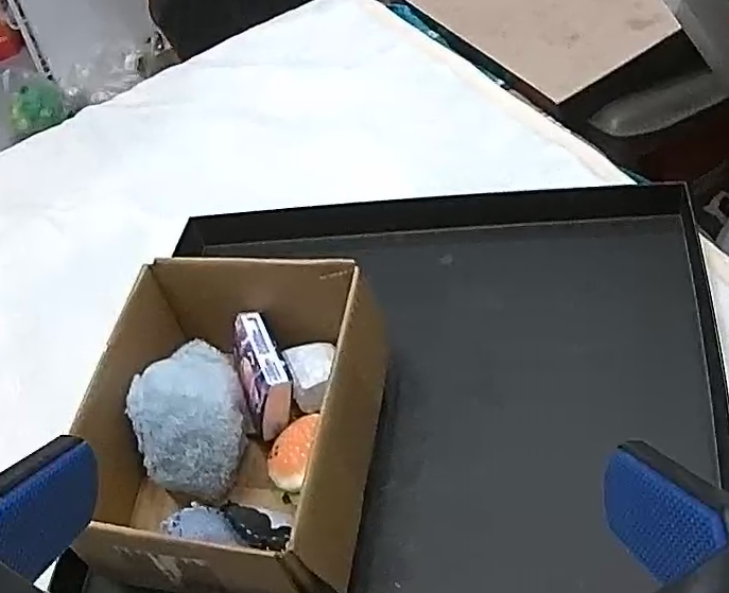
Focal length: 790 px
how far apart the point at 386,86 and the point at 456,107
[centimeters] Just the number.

8.8

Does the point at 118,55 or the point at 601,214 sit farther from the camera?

point at 118,55

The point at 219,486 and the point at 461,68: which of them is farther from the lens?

point at 461,68

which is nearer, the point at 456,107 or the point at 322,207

point at 322,207

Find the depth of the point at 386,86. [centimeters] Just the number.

78.1

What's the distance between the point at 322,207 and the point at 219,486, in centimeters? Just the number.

25.0

